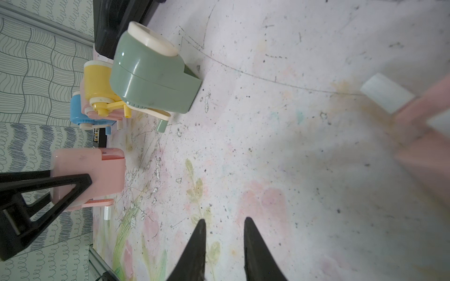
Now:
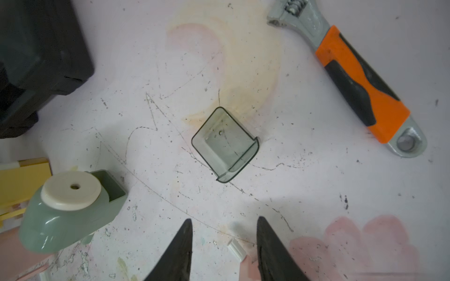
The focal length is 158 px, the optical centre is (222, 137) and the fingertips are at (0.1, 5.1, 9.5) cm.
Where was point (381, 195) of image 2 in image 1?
out of view
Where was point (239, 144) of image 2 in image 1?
out of view
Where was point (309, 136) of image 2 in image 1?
out of view
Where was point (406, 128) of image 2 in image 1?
out of view
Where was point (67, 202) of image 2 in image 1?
[154, 38]
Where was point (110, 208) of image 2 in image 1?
[186, 81]
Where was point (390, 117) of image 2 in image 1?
out of view
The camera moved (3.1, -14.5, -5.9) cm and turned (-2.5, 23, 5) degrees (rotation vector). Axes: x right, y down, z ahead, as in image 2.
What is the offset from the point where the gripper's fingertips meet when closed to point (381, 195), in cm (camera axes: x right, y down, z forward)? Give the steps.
Match in image 1: out of view, so can't triangulate
Depth ≈ 14.2 cm
Right of the camera ≈ 14.3 cm
Down from the camera ≈ 4.9 cm
Offset = (right, down, depth) - fingertips = (14.3, 4.9, 14.2) - (0.1, 5.1, 9.5) = (14.2, -0.2, 4.7) cm
Would the fingertips close on that exact spot? no
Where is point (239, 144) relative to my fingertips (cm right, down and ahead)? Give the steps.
Match in image 1: out of view, so can't triangulate
Depth ≈ 17.8 cm
Right of the camera = (x - centre x) · depth / focal length = (239 - 222) · 17.8 / 158 = 1.9 cm
Down from the camera = (y - centre y) · depth / focal length = (144 - 137) · 17.8 / 158 = 0.8 cm
Offset = (right, down, depth) - fingertips = (1.9, 0.8, 17.8) - (0.1, 5.1, 9.5) = (1.8, -4.3, 8.3) cm
Would the fingertips close on that exact spot? no
